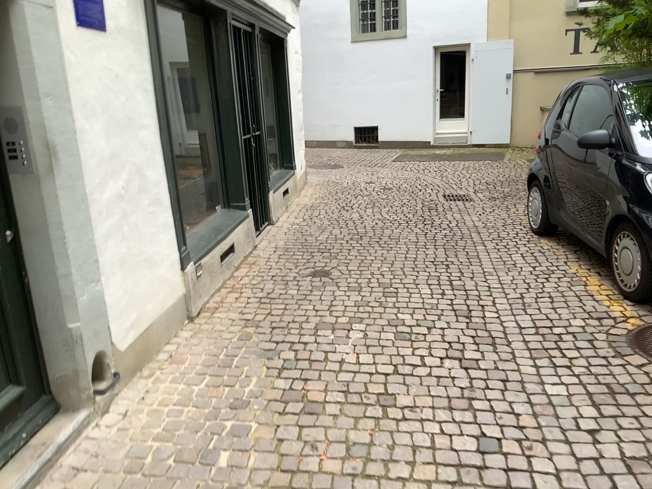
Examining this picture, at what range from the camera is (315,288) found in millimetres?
4352

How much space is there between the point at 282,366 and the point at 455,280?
6.29 ft

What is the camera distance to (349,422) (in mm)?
2549

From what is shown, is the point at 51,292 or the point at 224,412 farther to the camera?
the point at 224,412

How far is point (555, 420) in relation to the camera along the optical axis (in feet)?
8.22

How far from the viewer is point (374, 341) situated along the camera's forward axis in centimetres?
338

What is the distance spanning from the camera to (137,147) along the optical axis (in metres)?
3.09

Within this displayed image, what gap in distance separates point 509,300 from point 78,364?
2876 mm

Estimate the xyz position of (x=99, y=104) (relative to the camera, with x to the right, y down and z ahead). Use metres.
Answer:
(-1.10, -0.70, 2.69)

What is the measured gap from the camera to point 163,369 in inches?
122

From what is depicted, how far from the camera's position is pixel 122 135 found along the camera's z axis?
292cm

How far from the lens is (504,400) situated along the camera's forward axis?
2684 mm

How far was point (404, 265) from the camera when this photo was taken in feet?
16.0

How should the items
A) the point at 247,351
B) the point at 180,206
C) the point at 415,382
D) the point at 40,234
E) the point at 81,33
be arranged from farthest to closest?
the point at 180,206 → the point at 247,351 → the point at 415,382 → the point at 81,33 → the point at 40,234

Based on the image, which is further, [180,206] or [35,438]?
[180,206]

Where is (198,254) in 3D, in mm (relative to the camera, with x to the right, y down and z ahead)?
(-904, 74, 4016)

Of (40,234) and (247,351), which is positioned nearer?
(40,234)

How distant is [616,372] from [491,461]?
108cm

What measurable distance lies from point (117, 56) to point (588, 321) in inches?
128

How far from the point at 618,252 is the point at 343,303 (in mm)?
1990

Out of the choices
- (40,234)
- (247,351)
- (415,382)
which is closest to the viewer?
(40,234)

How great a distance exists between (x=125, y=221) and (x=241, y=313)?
4.10 feet

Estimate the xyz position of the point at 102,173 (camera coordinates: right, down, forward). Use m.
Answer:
(-1.09, -0.36, 2.70)
